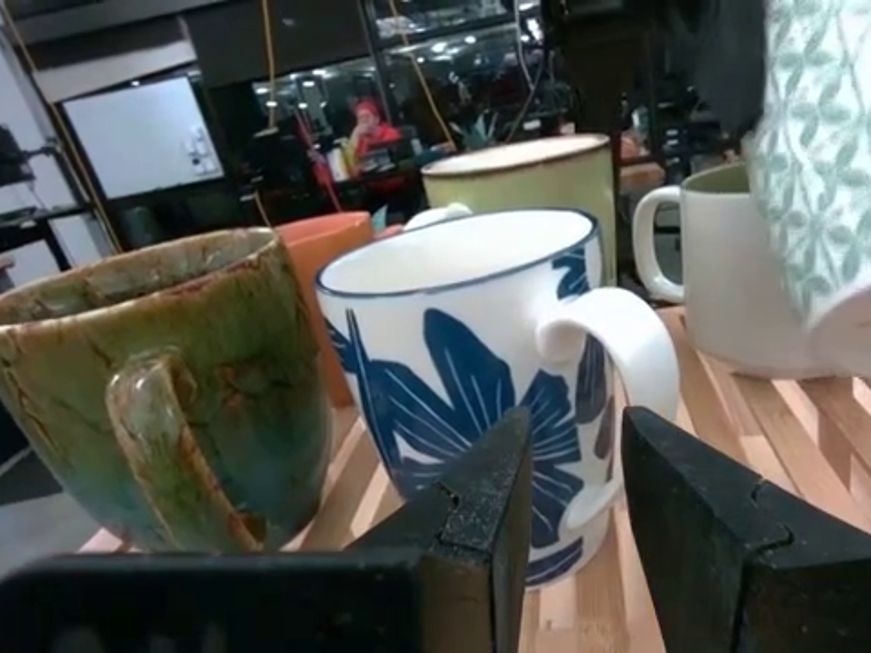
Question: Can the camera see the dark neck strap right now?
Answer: no

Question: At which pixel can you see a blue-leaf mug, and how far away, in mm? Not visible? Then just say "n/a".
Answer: column 465, row 363, 146 mm

